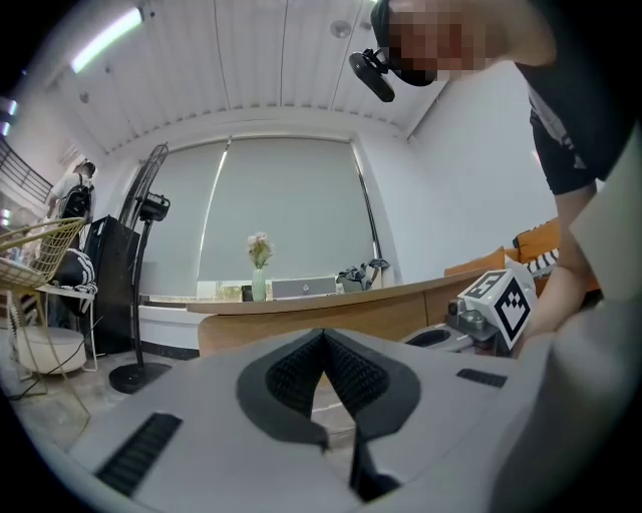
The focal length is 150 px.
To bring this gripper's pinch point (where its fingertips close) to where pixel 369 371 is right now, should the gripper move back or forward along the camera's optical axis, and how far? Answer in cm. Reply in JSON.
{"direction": "back", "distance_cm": 4.6}

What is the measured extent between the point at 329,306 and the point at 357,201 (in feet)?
5.303

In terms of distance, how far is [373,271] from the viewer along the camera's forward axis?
1.192 meters

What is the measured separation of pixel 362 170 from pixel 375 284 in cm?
141.5

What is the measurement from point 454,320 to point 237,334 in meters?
0.310

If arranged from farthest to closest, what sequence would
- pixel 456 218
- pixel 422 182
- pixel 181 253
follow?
1. pixel 422 182
2. pixel 456 218
3. pixel 181 253

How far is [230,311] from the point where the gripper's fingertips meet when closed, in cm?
14.8

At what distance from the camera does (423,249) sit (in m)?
1.338

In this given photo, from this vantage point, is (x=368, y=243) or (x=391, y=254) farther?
(x=368, y=243)

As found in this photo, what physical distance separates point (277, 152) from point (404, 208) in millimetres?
1623

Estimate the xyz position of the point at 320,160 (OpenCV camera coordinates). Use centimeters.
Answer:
(0.6, -116.9, 169.1)

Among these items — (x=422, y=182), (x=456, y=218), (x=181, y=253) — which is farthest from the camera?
(x=422, y=182)

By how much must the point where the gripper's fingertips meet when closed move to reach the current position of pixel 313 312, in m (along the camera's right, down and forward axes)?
(-0.018, 0.033, 0.111)

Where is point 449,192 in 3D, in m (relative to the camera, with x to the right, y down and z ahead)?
(1.638, -0.790, 1.484)

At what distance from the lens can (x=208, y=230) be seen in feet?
4.007

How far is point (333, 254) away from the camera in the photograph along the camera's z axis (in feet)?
4.566

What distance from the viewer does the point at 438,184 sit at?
64.78 inches

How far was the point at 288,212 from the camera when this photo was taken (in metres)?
1.421

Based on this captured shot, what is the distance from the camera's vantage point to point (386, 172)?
154.9 centimetres

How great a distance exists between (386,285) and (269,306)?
117.3 cm

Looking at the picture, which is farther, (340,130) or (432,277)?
(340,130)

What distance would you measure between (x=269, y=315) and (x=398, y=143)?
273.4cm

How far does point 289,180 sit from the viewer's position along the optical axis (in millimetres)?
1526

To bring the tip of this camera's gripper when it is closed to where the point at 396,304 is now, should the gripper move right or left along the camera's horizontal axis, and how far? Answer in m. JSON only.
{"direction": "right", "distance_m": 0.125}

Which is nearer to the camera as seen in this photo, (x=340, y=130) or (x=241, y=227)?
(x=241, y=227)

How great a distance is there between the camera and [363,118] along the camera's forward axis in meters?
1.755

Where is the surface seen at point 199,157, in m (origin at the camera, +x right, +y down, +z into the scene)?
(-1.547, -1.252, 1.428)
